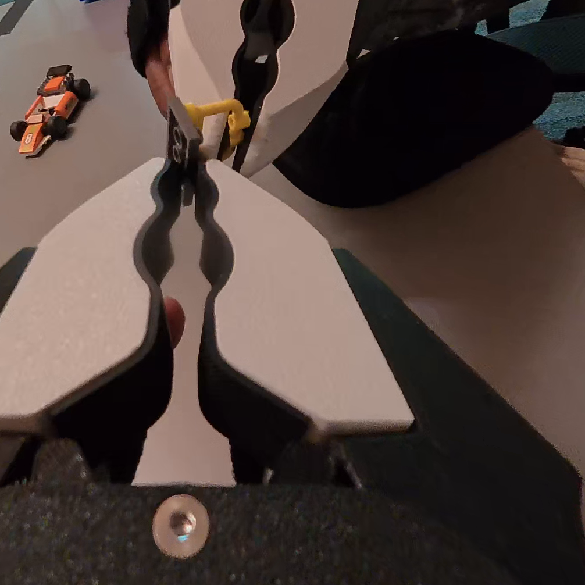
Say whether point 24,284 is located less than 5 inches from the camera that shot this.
Yep.
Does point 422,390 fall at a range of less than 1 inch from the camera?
Nope.
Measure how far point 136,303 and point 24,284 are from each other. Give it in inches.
0.8
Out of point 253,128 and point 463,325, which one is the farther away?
point 463,325
